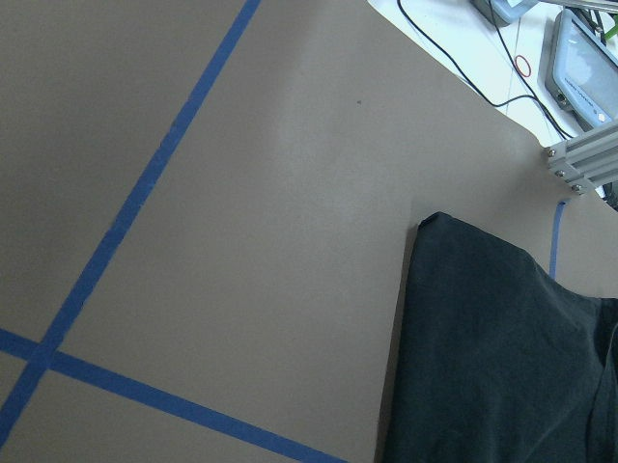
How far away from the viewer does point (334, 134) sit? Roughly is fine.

It's about 38 cm away.

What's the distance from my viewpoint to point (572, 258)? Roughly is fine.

Roughly 51 cm from the viewpoint.

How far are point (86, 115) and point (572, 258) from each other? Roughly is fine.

roughly 51 cm

